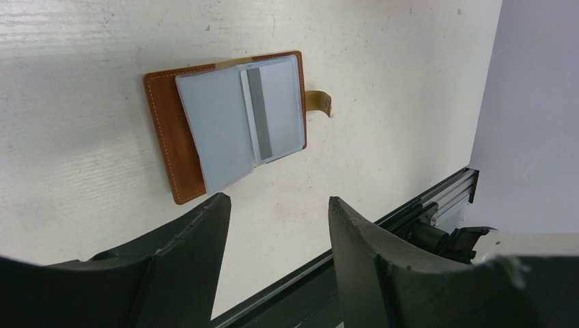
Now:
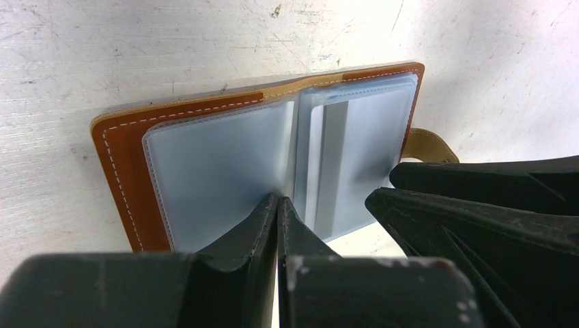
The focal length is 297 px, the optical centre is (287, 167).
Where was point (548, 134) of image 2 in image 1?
[425, 104]
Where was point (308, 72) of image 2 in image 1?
[230, 57]
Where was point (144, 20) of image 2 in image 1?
[150, 34]
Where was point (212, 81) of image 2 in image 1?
[182, 61]
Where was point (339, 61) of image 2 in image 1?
[246, 51]
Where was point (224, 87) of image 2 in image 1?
[189, 64]
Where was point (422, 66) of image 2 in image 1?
[298, 54]
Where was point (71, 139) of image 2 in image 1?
[121, 88]
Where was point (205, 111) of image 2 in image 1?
[180, 74]
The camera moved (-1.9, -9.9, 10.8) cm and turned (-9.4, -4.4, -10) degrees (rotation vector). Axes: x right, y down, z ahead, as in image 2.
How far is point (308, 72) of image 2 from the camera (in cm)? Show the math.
Same point in image 1: (230, 57)
Lens distortion: small
Without the rotation = (230, 57) rotated by (9.4, 4.4, 10) degrees = (275, -8)
Disparity in y = -8 - 72 = -80 px
Pixels from centre = -8 - 167 = -175 px
Depth = (focal length × move down - pixels from centre × move ahead) / disparity = (297 × (-9.9) - (-175) × 10.8) / (-80) = (-2940.3 - (-1890)) / (-80) = -1050.3 / (-80) = 13.1 cm
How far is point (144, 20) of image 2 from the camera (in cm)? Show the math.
Same point in image 1: (150, 34)
Lens distortion: small
Without the rotation = (150, 34) rotated by (9.4, 4.4, 10) degrees = (196, -47)
Disparity in y = -47 - 20 = -67 px
Pixels from centre = -47 - 167 = -214 px
Depth = (focal length × move down - pixels from centre × move ahead) / disparity = (297 × (-9.9) - (-214) × 10.8) / (-67) = (-2940.3 - (-2311.2)) / (-67) = -629.1 / (-67) = 9.4 cm
